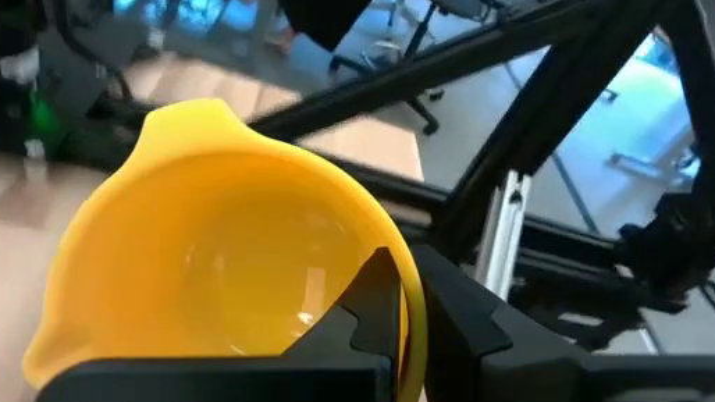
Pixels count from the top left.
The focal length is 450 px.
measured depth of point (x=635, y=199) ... 2.64 m
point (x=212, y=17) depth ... 1.88 m
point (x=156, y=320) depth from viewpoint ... 0.12 m
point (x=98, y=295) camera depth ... 0.11 m
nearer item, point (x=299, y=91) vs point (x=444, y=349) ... point (x=444, y=349)
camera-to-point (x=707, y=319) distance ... 2.00 m
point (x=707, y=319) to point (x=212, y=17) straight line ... 2.55 m
